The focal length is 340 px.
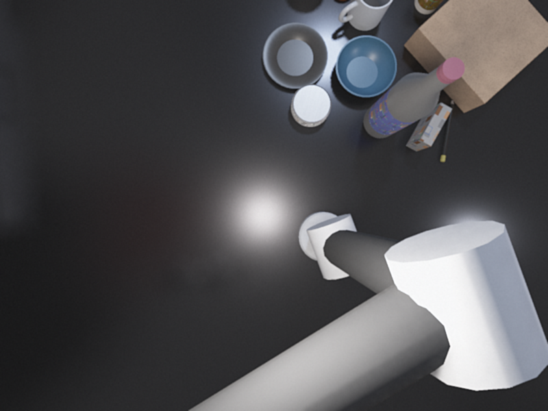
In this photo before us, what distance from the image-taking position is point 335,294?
2.484ft

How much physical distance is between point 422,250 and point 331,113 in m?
0.57

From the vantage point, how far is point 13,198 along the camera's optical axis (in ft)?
2.45

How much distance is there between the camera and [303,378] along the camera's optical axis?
0.23 metres

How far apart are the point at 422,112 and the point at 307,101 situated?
246mm

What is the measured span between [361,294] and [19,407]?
2.649ft

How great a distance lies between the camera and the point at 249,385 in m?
0.25

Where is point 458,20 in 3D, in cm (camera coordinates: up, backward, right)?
(37.2, -67.7, 37.2)

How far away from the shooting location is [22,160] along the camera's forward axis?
2.444 ft

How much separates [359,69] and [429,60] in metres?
0.14

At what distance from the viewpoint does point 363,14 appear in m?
0.69

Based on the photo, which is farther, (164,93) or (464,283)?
(164,93)

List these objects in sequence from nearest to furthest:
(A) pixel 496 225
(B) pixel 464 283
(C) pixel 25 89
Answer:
(B) pixel 464 283 → (A) pixel 496 225 → (C) pixel 25 89

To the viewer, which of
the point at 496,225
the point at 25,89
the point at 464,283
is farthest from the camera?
the point at 25,89

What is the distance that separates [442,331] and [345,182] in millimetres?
557

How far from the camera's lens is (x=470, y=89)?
26.96 inches

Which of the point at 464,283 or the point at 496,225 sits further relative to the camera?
the point at 496,225

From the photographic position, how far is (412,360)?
0.22 metres

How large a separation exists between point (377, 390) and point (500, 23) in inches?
30.46

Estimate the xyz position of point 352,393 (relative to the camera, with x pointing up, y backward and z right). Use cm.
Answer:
(-12.5, -22.3, 5.2)

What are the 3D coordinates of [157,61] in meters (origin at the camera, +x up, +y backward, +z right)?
(0.320, -0.745, -0.258)

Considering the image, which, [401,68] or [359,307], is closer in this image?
[359,307]

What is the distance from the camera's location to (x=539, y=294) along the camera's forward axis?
0.76 m
